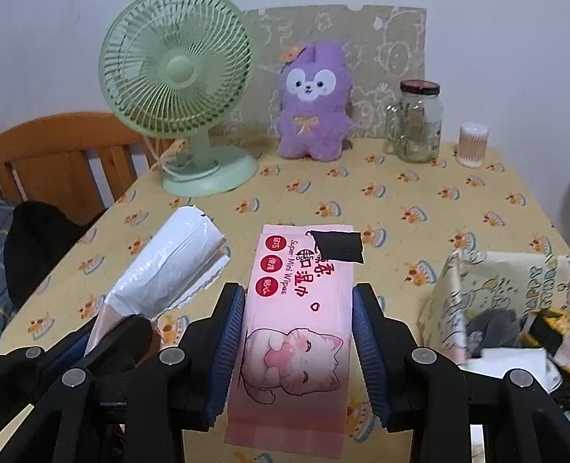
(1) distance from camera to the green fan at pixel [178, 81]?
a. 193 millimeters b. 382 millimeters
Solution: b.
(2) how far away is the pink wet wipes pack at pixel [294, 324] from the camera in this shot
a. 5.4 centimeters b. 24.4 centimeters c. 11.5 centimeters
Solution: c.
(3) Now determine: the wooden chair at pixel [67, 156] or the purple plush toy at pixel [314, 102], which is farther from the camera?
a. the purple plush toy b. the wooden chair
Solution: b.
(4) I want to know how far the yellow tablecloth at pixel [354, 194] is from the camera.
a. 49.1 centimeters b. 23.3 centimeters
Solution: a.
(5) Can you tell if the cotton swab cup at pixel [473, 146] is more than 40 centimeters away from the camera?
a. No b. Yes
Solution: b.
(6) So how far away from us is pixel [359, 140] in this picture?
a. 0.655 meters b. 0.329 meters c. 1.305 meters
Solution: a.
